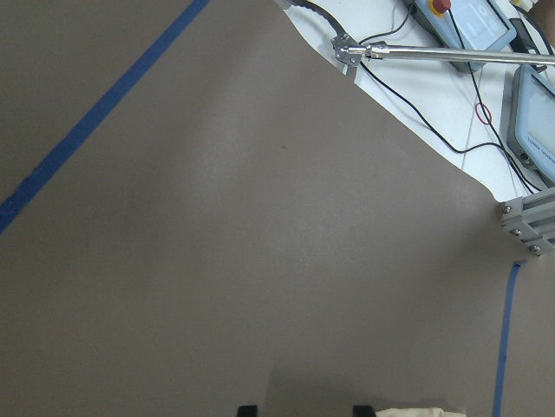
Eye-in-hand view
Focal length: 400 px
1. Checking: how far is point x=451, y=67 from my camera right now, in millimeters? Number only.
696
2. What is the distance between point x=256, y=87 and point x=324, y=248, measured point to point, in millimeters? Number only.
143
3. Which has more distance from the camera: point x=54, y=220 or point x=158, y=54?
point x=158, y=54
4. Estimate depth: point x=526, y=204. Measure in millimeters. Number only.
415
